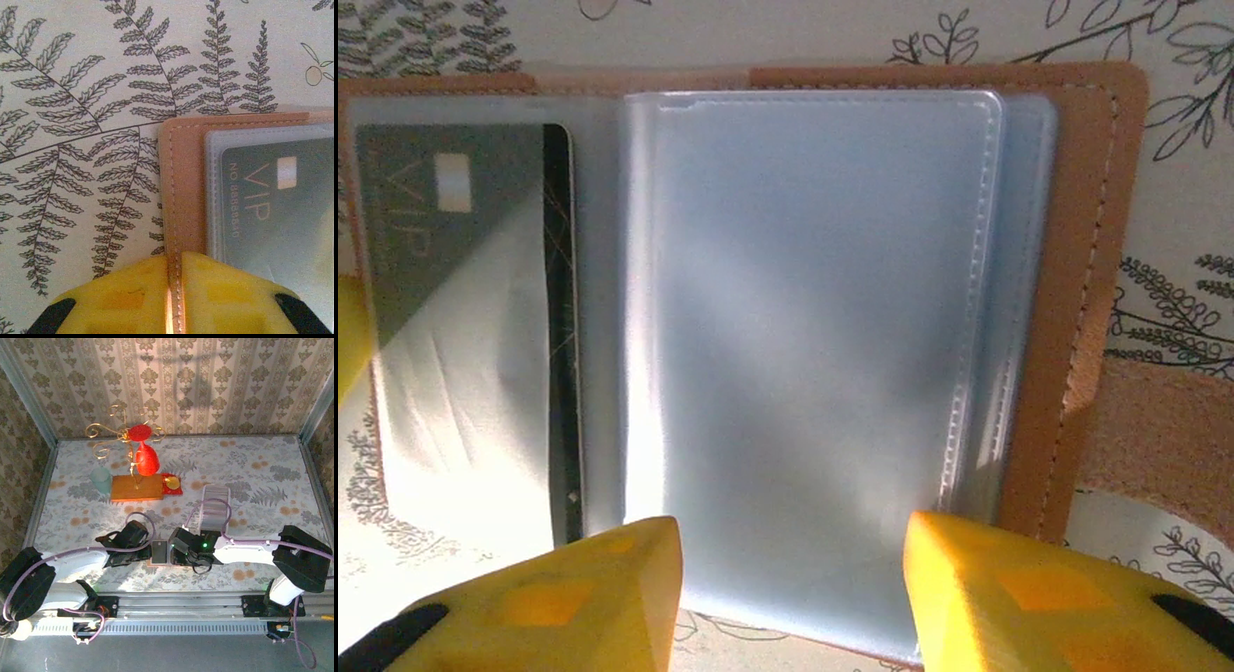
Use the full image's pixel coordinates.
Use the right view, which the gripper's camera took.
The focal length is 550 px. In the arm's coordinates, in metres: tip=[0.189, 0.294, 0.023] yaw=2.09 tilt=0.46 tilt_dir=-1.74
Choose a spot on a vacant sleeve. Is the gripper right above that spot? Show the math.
Vacant sleeve: at (814, 308)
Going straight down, the gripper lands at: (810, 524)
Gap right in the image ≈ 0.002 m
Gap up in the image ≈ 0.040 m
Image right, in the arm's axes = (cos(yaw), sin(yaw)) = (cos(2.09), sin(2.09)) = (-0.496, 0.868)
Image up, in the arm's axes = (-sin(yaw), cos(yaw)) = (-0.868, -0.496)
Move = gap right × image right + gap up × image up = 0.002 × (-0.496, 0.868) + 0.040 × (-0.868, -0.496) = (-0.036, -0.018) m
New position = tip + move = (0.189, 0.294) + (-0.036, -0.018) = (0.153, 0.276) m
Length of the move = √((-0.036)² + (-0.018)²) = 0.040 m
Lined up (within 0.02 m)? 0.040 ≥ 0.02, so no
